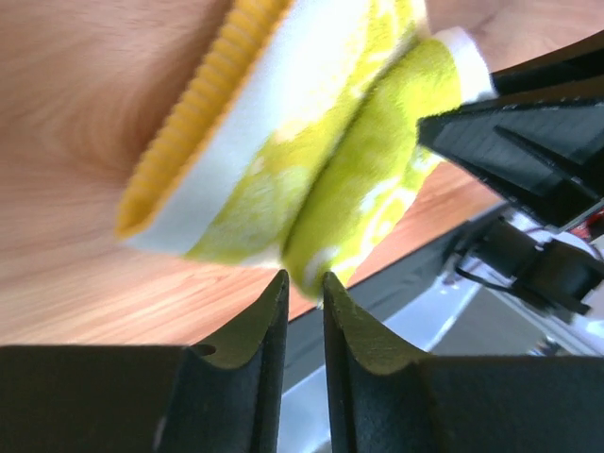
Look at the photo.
Q1. Please say distance from gripper finger tip until the towel near column 286, row 160. [inches] Digits only.
A1. 2

